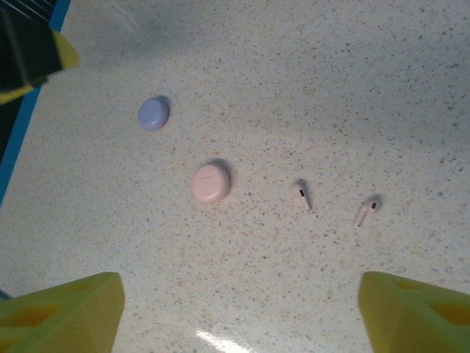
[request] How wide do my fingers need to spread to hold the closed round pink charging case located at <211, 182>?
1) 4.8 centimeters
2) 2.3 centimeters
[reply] 1)
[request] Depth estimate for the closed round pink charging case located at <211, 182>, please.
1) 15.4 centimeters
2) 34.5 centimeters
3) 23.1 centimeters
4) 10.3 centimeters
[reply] 2)
